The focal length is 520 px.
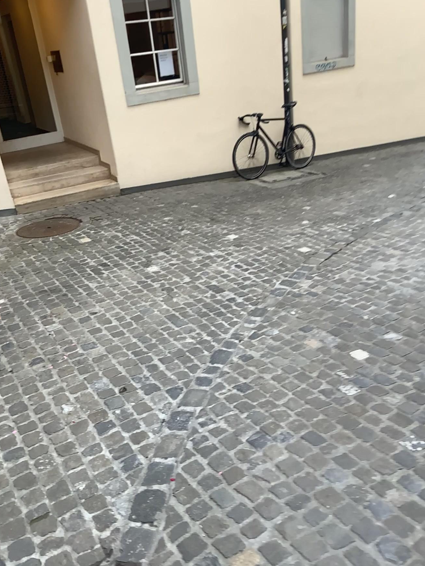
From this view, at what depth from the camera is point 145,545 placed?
1.86 metres

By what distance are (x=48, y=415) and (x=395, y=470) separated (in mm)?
1653

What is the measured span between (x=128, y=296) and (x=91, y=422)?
1.50 metres

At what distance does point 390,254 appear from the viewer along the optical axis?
4.47 meters

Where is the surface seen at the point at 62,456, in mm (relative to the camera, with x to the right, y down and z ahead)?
(-672, 777, 2332)

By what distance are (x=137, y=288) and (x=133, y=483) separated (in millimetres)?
2070

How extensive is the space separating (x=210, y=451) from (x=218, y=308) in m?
1.50

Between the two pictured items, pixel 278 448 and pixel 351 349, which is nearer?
pixel 278 448

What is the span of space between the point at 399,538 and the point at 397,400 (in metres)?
0.85

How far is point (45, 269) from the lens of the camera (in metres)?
4.58

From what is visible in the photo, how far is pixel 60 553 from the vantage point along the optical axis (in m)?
1.86

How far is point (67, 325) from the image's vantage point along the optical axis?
3.54 m

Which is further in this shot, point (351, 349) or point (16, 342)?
point (16, 342)

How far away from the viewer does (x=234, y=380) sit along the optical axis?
2.81 meters

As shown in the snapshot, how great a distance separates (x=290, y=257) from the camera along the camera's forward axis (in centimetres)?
456

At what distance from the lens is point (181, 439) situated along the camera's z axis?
2.38m

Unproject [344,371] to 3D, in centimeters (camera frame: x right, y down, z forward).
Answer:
(71, 48, 281)

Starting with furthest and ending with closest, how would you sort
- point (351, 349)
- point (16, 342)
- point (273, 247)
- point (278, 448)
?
1. point (273, 247)
2. point (16, 342)
3. point (351, 349)
4. point (278, 448)

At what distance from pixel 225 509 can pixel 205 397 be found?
30.2 inches

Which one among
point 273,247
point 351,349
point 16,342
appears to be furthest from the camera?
point 273,247

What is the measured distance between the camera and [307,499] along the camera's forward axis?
77.4 inches

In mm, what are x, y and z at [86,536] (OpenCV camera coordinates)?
(-462, 932, 1921)
